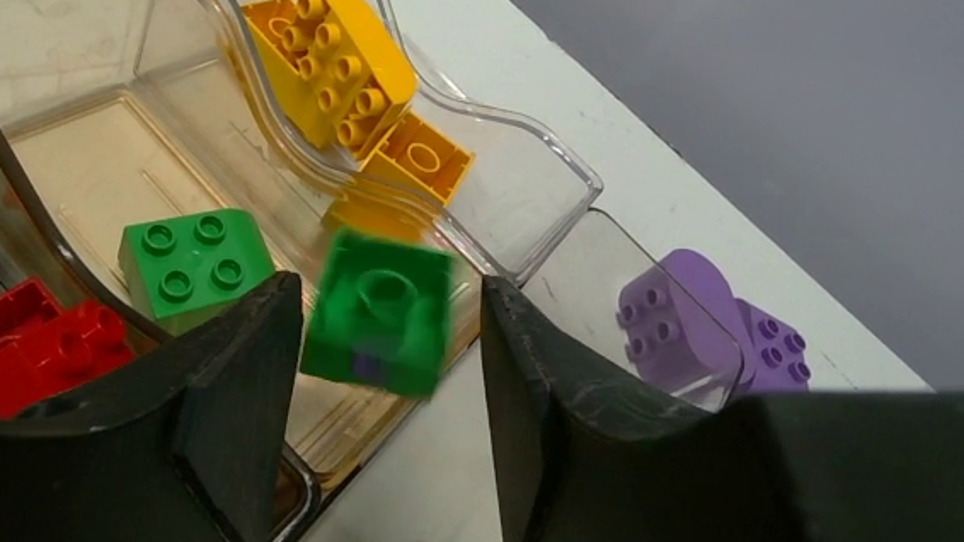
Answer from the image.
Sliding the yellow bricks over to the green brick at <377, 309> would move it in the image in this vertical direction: down.
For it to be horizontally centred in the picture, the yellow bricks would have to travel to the right.
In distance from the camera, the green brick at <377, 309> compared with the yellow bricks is closer.
